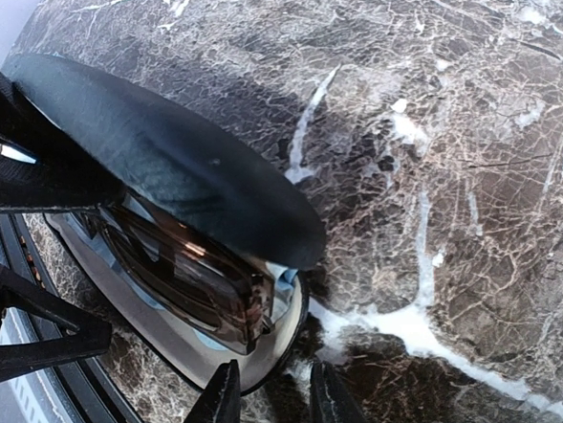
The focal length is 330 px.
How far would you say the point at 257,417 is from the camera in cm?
10.6

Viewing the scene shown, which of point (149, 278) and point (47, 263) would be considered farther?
point (47, 263)

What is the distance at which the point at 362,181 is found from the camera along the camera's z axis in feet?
0.359

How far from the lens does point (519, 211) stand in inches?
3.38

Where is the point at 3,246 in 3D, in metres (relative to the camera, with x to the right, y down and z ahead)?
(-0.254, 0.032, 0.224)

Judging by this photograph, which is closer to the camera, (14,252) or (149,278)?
(149,278)

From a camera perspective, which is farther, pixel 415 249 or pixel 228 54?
pixel 228 54

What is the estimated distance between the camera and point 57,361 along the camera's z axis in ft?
0.337

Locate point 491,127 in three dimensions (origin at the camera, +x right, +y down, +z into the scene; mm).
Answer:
(72, -28, 94)

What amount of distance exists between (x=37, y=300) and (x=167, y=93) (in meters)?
0.123

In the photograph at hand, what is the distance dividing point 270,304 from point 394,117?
76 mm

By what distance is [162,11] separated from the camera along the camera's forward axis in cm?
18.4

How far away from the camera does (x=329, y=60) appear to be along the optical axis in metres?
0.124

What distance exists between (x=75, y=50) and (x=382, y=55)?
269mm

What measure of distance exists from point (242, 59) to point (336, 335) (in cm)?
12.5

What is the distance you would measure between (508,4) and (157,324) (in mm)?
198

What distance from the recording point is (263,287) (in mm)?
82

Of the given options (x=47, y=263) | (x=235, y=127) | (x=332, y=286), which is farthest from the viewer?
(x=47, y=263)

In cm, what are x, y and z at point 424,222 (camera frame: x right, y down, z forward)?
(4.6, 0.4, 9.8)

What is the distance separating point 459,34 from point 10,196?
158 mm

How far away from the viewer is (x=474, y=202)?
93mm

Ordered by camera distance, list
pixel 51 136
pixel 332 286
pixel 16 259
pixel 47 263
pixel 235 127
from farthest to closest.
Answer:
pixel 16 259
pixel 47 263
pixel 235 127
pixel 332 286
pixel 51 136

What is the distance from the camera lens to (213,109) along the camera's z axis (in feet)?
0.470
